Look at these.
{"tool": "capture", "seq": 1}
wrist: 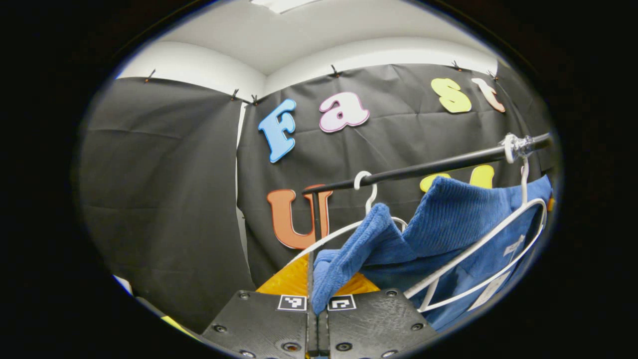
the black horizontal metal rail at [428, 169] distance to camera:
16.6 centimetres
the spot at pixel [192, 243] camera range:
47.5 centimetres
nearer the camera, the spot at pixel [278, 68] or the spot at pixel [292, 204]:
The spot at pixel [292, 204]
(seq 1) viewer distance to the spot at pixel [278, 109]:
74.9 centimetres
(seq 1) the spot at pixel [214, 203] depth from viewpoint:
61.6 centimetres
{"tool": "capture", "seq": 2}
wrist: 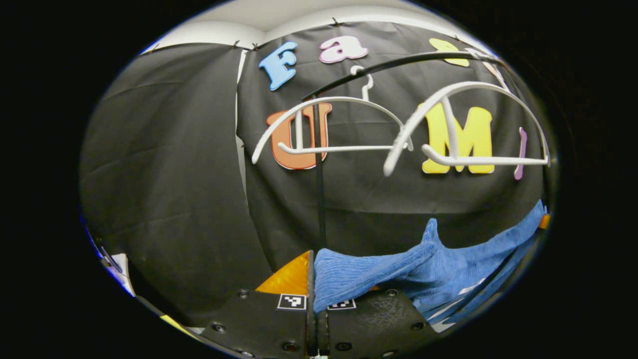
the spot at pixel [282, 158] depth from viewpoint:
66.4 centimetres
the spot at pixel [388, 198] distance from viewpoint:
52.0 centimetres
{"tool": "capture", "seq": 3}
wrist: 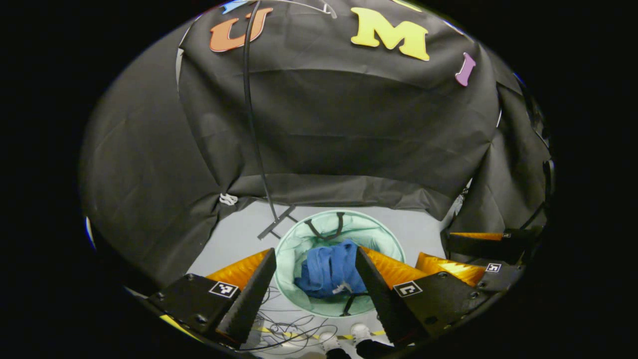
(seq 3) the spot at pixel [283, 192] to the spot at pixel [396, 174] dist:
61.5 centimetres
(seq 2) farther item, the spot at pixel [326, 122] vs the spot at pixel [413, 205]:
The spot at pixel [326, 122]
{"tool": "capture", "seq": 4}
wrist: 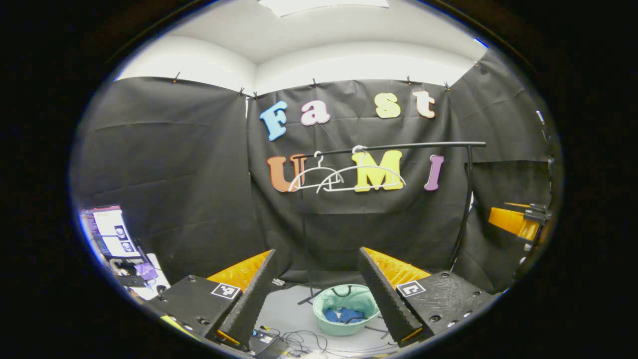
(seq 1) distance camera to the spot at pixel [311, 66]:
124.3 centimetres
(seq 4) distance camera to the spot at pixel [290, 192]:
114.6 centimetres
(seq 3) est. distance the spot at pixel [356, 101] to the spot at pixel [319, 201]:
57.3 centimetres
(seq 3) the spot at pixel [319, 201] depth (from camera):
82.8 centimetres
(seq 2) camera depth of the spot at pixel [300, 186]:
65.5 centimetres
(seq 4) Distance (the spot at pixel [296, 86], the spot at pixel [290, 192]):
97.2 centimetres
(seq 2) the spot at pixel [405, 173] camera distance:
48.7 centimetres
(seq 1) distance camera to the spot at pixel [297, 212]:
63.4 centimetres
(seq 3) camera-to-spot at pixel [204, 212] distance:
70.5 centimetres
